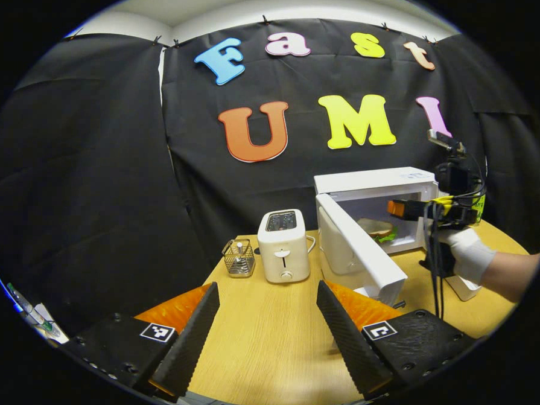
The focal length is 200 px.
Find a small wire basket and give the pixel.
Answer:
(238,258)

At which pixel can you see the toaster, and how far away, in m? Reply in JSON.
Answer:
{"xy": [284, 245], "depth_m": 0.439}

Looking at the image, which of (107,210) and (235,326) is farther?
(107,210)

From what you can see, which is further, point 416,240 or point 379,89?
point 379,89

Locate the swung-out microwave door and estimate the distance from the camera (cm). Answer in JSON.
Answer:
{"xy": [361, 256], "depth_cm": 18.7}

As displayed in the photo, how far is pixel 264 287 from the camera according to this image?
0.475m

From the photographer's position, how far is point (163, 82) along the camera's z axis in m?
0.726

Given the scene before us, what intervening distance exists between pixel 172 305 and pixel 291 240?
0.360 meters

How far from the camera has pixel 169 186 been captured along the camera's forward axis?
2.602 feet

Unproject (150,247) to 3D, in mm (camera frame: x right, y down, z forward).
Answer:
(-499, 210, 675)

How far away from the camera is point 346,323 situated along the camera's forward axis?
80 mm

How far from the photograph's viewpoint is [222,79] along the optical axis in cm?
73.7

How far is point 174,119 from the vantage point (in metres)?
0.775

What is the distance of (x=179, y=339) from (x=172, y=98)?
1061 mm

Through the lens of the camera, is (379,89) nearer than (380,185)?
No

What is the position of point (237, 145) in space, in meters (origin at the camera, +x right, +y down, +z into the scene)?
(-0.144, -0.284, 0.809)

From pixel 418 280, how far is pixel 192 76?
4.268 ft

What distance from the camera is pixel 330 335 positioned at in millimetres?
283

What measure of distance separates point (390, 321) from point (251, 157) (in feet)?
2.692

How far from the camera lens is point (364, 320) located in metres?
0.080
